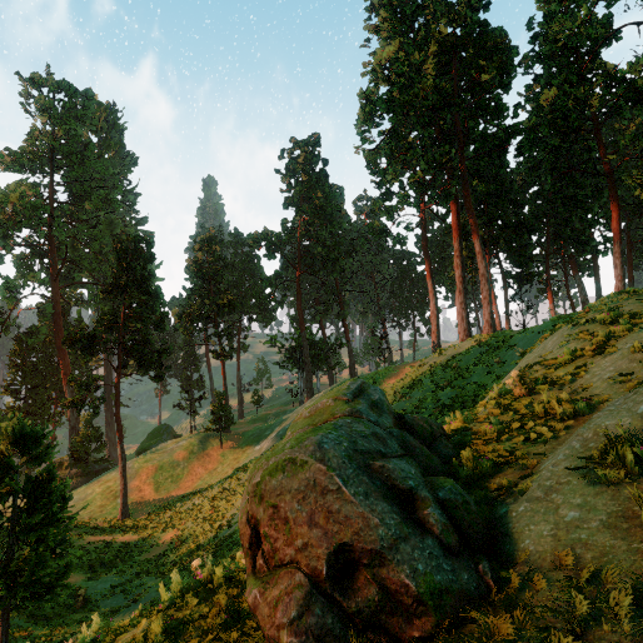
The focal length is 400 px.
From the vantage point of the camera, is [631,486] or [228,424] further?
[228,424]

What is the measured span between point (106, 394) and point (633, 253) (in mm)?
94189

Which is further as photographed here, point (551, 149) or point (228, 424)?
point (228, 424)

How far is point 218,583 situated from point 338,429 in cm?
355

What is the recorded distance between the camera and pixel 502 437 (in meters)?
8.27

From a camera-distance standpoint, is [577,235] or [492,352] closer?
[492,352]

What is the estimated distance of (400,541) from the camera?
4.54m

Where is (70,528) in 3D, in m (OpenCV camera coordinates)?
(-18.49, 15.11, 29.20)

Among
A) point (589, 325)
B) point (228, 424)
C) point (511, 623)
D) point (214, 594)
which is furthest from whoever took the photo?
point (228, 424)

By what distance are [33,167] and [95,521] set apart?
53182 millimetres

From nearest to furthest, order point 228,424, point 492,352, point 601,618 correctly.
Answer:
point 601,618 < point 492,352 < point 228,424

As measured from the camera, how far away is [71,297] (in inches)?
2625

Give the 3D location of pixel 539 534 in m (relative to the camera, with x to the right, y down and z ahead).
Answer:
(2.55, 2.49, 4.97)

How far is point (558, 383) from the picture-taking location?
9.70 m

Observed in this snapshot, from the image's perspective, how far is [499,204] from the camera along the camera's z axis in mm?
41414

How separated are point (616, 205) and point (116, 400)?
139 ft

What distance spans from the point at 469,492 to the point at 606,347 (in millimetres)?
6274

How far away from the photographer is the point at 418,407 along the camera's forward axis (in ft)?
80.8

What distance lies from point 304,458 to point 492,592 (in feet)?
8.00

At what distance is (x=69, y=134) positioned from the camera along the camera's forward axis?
5693cm

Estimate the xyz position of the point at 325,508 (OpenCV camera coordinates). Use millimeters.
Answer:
(33, 2201, 4857)

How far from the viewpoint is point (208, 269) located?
47.4 m

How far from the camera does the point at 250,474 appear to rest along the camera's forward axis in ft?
19.2
